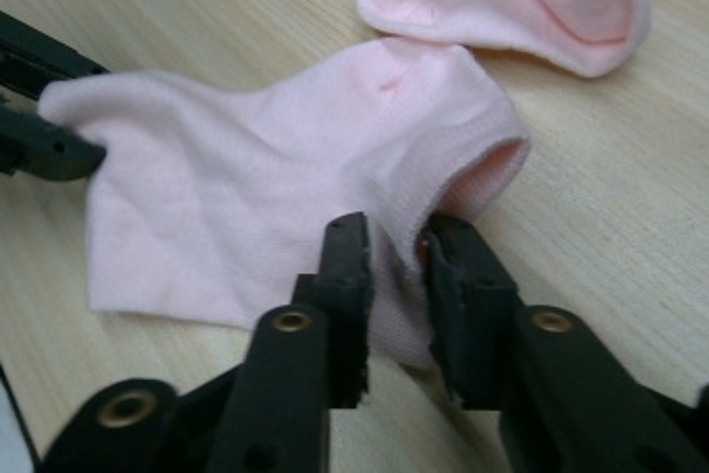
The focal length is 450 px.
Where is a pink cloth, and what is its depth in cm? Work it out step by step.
Pixel: (573, 19)
Endpoints: (372, 25), (649, 25)
Size in pixels = 649 - 372 = 277 px
True size ≈ 7.6 cm
Depth = focal length * true size / size in pixels = 450 * 7.6 / 277 = 12.3 cm
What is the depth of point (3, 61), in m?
0.13
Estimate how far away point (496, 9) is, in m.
0.13
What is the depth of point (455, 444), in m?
0.10
